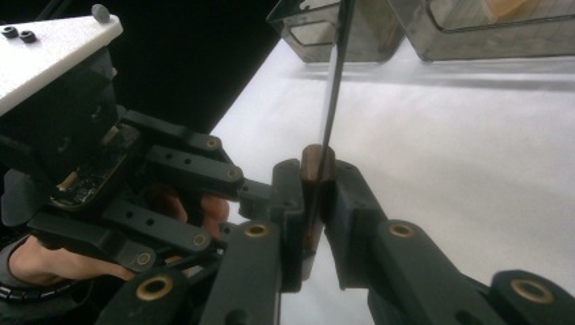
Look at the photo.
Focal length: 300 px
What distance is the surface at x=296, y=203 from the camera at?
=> I'd say 7.6 cm.
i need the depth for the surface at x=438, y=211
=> 18.0 cm, roughly.
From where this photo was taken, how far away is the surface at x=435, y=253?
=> It's 6.0 cm away.
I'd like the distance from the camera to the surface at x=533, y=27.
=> The depth is 17.1 cm.
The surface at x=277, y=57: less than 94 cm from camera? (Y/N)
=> Y
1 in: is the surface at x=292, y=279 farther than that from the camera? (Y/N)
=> Y
